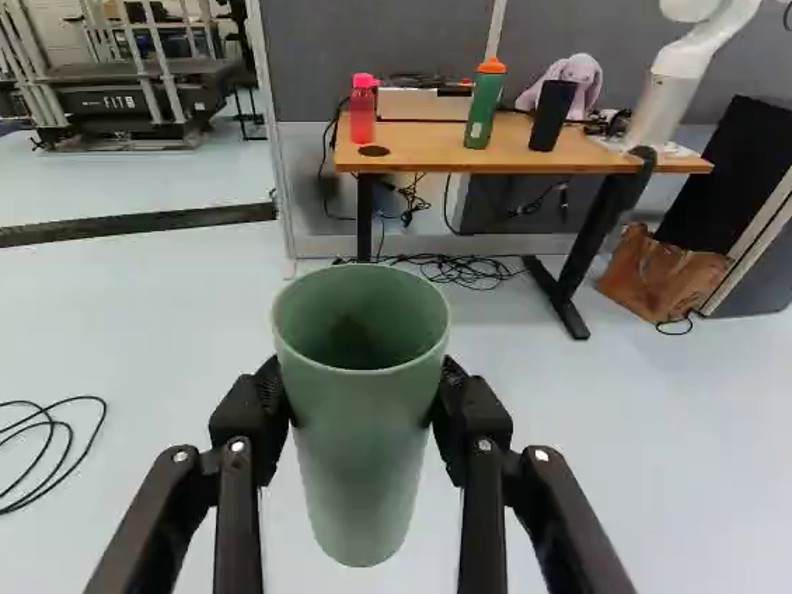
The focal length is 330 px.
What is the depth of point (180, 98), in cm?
273.8
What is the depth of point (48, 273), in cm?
160.1
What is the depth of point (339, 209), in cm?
157.1
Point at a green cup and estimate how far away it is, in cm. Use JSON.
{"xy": [363, 441], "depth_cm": 13.5}
